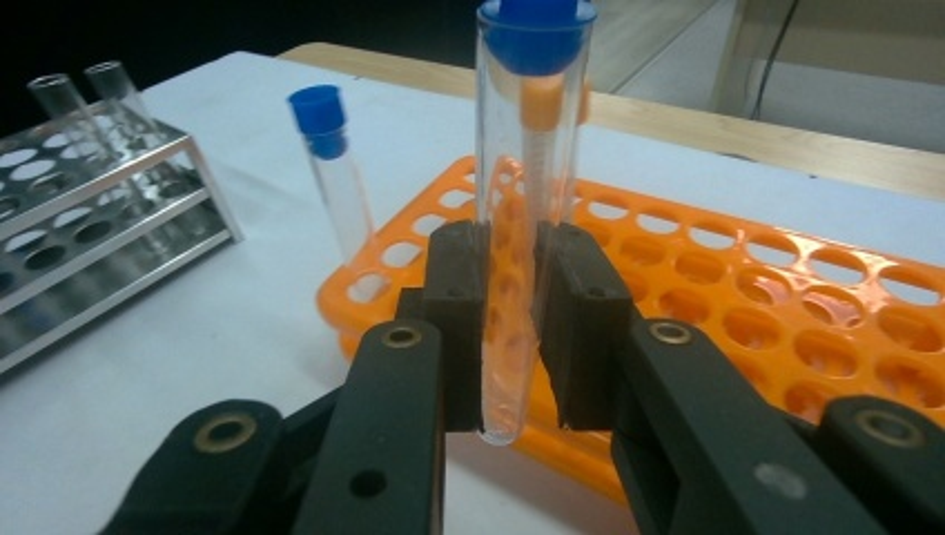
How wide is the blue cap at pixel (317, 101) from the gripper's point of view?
15 mm
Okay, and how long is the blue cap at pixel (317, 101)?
21 mm
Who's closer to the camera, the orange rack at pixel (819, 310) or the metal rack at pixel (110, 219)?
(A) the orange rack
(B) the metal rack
(A)
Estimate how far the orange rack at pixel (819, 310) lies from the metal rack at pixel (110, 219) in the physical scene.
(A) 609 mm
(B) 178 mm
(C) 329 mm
(C)
